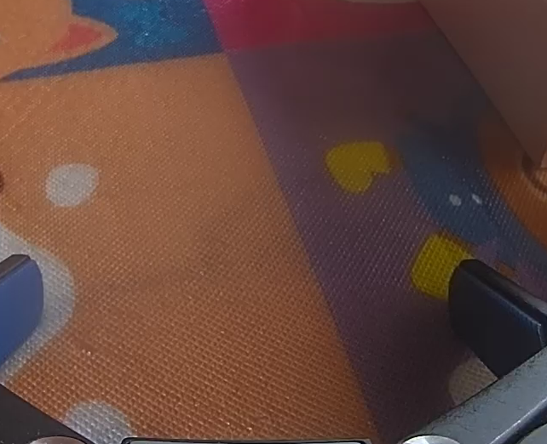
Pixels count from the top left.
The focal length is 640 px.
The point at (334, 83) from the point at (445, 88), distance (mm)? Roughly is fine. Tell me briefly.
Straight-line distance, the point at (334, 83) to the point at (445, 88): 42 mm.
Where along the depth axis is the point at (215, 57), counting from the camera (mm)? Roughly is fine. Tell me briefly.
In camera coordinates, the point at (215, 57) has a depth of 231 mm.
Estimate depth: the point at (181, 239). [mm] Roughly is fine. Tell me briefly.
Measured from the camera, the point at (181, 239) is 173 mm away.
